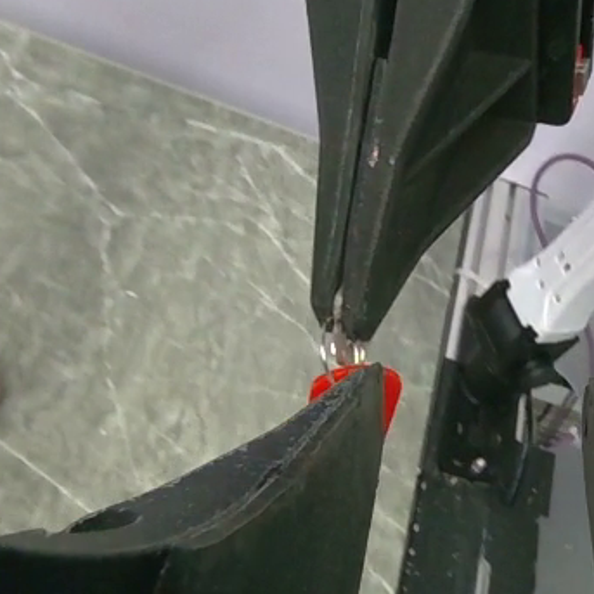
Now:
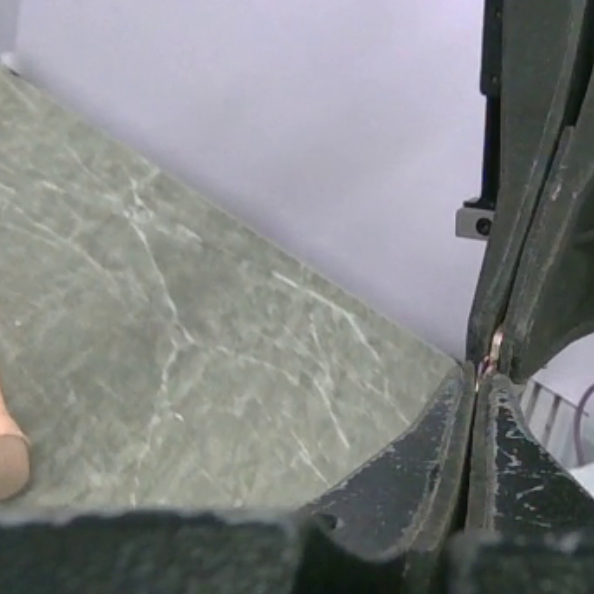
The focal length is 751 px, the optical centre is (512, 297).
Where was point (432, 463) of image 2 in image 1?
on the gripper
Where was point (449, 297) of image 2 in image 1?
hidden
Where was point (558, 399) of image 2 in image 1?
[513, 185]
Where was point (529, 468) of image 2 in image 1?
on the gripper
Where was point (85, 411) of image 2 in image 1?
[35, 310]
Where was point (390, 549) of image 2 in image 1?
on the gripper
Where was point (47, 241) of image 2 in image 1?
out of view
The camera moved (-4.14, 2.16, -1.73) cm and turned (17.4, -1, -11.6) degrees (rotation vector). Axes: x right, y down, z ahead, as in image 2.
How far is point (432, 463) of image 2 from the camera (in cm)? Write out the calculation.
Match in image 1: it moves with the camera, so can't triangulate
Depth by eye ≈ 9.6 cm
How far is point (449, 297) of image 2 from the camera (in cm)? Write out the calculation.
Match in image 1: hidden, so can't triangulate
Depth by eye ≈ 89.5 cm
